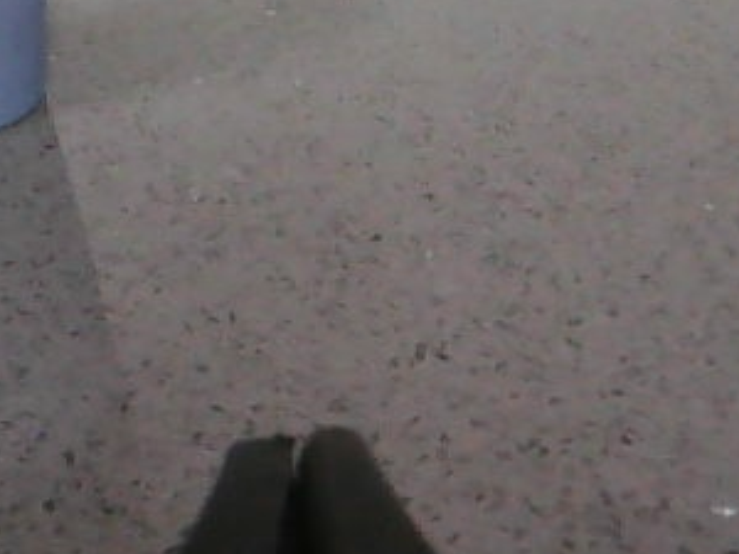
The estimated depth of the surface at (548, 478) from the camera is 21.4 cm.
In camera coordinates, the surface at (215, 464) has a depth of 21.6 cm.
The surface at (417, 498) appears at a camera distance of 21.0 cm.
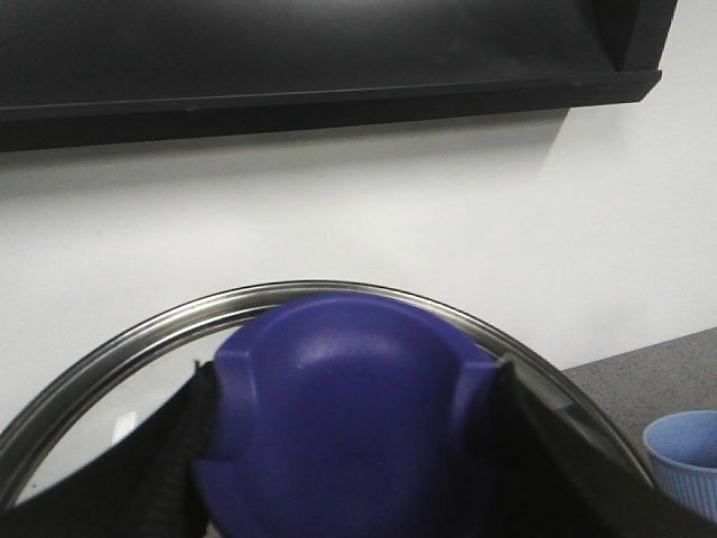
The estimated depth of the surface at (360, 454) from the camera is 10.5 cm.
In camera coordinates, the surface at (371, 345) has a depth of 11.6 cm.
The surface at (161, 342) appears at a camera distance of 17.0 cm.
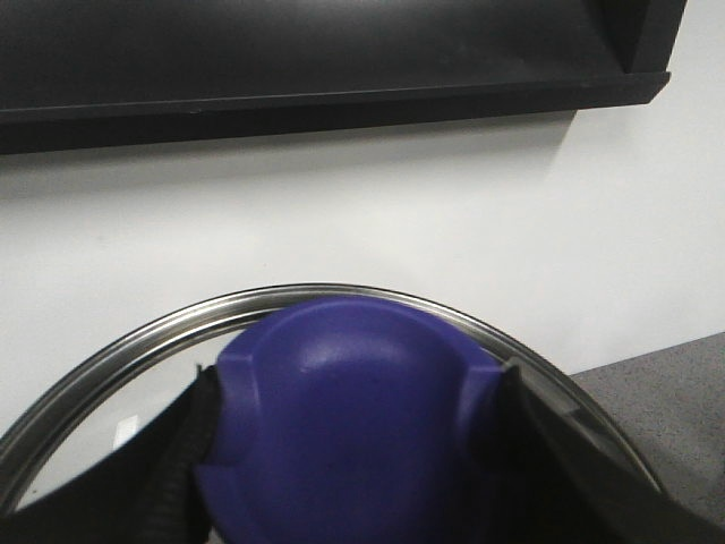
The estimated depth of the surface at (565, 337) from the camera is 57.4 cm.
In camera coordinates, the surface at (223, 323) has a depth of 17.7 cm.
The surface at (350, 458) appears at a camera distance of 10.5 cm.
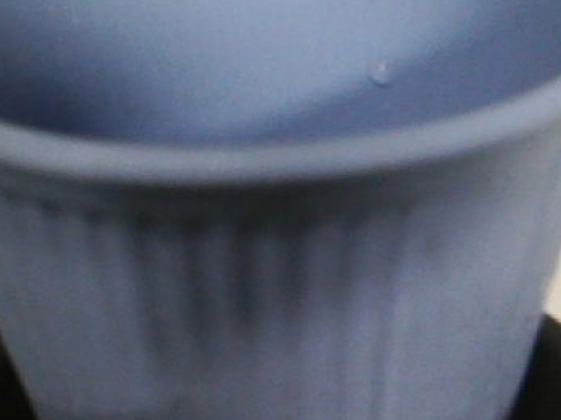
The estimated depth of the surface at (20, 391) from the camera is 9.9 cm.
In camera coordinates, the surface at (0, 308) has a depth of 7.6 cm.
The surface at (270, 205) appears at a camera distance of 5.6 cm.
